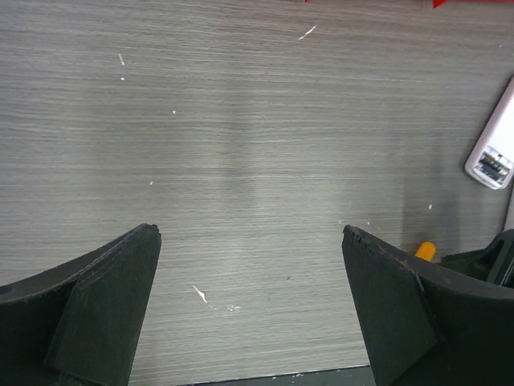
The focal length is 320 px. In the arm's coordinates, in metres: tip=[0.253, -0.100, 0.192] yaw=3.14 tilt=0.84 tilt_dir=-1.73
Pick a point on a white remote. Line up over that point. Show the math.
White remote: pixel (490, 165)
Where the gripper would land: (221, 204)
Error right in the picture ≈ 0.307 m
Error up in the picture ≈ 0.042 m
Picture right, in the arm's axes = (cos(yaw), sin(yaw)) = (cos(3.14), sin(3.14)) = (-1.000, 0.002)
Picture up, in the arm's axes = (-sin(yaw), cos(yaw)) = (-0.002, -1.000)
Move = error right · picture right + error up · picture up = 0.307 · (-1.000, 0.002) + 0.042 · (-0.002, -1.000) = (-0.307, -0.041) m
New position = tip + move = (0.253, -0.100) + (-0.307, -0.041) = (-0.054, -0.141) m
Distance to move = √((-0.307)² + (-0.041)²) = 0.310 m
Lined up to begin with (within 0.02 m)? 0.310 ≥ 0.02, so no
